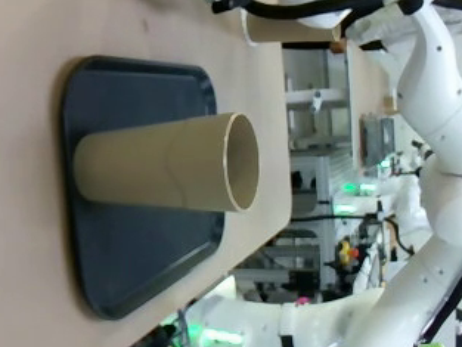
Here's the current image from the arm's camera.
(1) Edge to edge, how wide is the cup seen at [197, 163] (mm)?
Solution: 71 millimetres, roughly.
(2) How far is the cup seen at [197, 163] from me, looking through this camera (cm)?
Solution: It's about 42.2 centimetres away.
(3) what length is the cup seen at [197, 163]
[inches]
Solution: close to 6.8 inches
